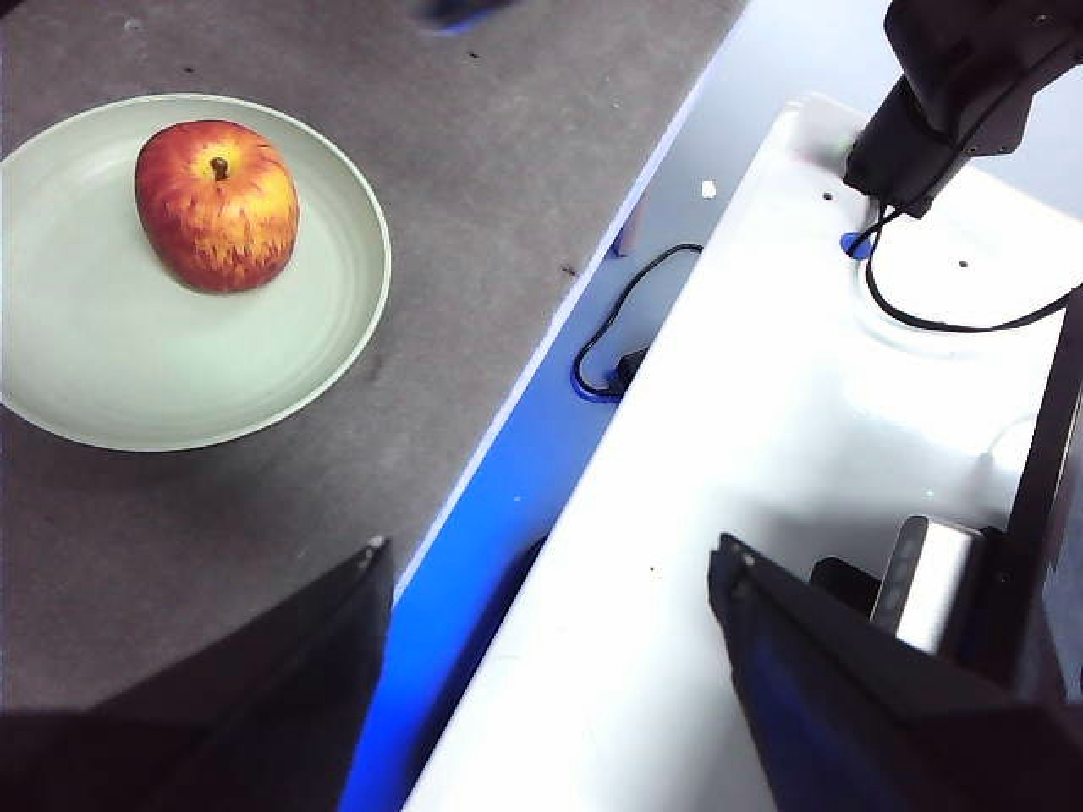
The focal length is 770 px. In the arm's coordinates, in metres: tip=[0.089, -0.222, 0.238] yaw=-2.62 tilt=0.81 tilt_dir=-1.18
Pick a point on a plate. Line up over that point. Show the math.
Plate: pixel (322, 322)
Spot straight below the gripper: (484, 687)
Gap right in the image ~ -0.088 m
Gap up in the image ~ 0.170 m
Image right, in the arm's axes = (cos(yaw), sin(yaw)) = (cos(-2.62), sin(-2.62)) = (-0.867, -0.498)
Image up, in the arm's axes = (-sin(yaw), cos(yaw)) = (0.498, -0.867)
Move = gap right * image right + gap up * image up = -0.088 * (-0.867, -0.498) + 0.170 * (0.498, -0.867) = (0.161, -0.104) m
Target = tip + move = (0.089, -0.222) + (0.161, -0.104) = (0.250, -0.326) m
Length of the move = sqrt(0.161**2 + (-0.104)**2) = 0.192 m
Already lined up (within 0.02 m)? 0.192 >= 0.02, so no
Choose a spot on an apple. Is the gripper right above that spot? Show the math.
Apple: pixel (217, 203)
Spot straight below the gripper: (484, 687)
Gap right in the image ~ -0.129 m
Gap up in the image ~ 0.197 m
Image right, in the arm's axes = (cos(yaw), sin(yaw)) = (cos(-2.62), sin(-2.62)) = (-0.867, -0.498)
Image up, in the arm's axes = (-sin(yaw), cos(yaw)) = (0.498, -0.867)
Move = gap right * image right + gap up * image up = -0.129 * (-0.867, -0.498) + 0.197 * (0.498, -0.867) = (0.210, -0.107) m
Target = tip + move = (0.089, -0.222) + (0.210, -0.107) = (0.299, -0.329) m
Length of the move = sqrt(0.210**2 + (-0.107)**2) = 0.236 m
Lined up (within 0.02 m)? 0.236 >= 0.02, so no
